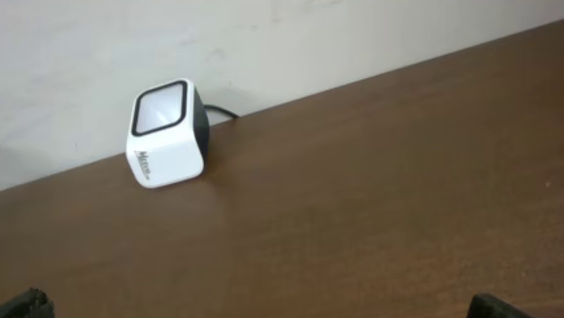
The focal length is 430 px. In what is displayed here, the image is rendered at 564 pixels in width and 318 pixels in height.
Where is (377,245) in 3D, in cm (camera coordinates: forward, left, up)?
(34.0, -7.4, -6.8)

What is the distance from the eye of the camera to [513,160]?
1.238ft

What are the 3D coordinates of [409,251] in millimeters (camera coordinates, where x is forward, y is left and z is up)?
(326, -94, -68)

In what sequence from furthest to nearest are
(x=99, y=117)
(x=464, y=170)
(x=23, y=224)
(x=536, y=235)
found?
(x=99, y=117) → (x=23, y=224) → (x=464, y=170) → (x=536, y=235)

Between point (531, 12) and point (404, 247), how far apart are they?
42.9cm

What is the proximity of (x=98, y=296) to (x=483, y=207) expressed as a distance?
339 millimetres

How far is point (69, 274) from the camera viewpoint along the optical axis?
427 mm

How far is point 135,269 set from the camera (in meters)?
0.404

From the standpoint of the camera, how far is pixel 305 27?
1.892ft

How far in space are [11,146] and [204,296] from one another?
490 millimetres

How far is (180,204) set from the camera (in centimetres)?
47.7

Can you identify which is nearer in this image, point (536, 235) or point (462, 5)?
point (536, 235)

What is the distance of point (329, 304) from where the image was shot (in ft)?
1.006

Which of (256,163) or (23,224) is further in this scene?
(23,224)

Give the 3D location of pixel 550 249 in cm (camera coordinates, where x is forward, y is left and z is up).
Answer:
(29.1, -17.6, -6.0)

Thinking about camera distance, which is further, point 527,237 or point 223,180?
point 223,180

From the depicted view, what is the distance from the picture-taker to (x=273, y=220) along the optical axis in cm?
40.4

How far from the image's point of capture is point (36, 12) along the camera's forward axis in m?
0.552

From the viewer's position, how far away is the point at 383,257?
1.075ft

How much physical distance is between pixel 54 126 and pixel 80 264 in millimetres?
289

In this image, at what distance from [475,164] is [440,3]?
0.913ft

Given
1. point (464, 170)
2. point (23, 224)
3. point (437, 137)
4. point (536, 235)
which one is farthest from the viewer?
point (23, 224)

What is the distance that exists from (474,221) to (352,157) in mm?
151
